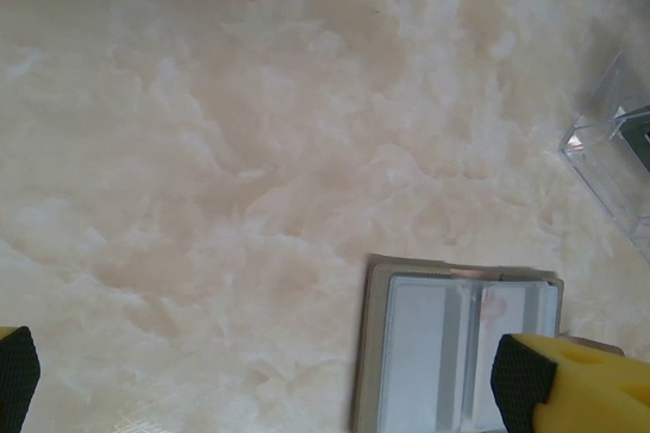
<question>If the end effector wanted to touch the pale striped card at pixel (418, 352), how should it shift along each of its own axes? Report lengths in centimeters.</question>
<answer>right: 9.0 centimeters, down: 13.7 centimeters, forward: 13.4 centimeters</answer>
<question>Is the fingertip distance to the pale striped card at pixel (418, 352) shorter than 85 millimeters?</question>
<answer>no</answer>
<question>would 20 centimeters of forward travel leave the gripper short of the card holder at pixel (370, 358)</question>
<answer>no</answer>
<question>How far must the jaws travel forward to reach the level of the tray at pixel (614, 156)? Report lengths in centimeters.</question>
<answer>roughly 25.4 centimeters</answer>
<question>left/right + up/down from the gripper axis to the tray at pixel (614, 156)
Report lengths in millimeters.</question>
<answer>right: 262 millimeters, down: 62 millimeters</answer>
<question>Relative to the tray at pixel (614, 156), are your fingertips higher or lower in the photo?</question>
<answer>lower</answer>
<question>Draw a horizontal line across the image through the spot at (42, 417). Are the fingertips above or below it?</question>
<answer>above</answer>
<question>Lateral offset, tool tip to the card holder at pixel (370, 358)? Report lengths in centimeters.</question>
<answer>right: 6.0 centimeters</answer>
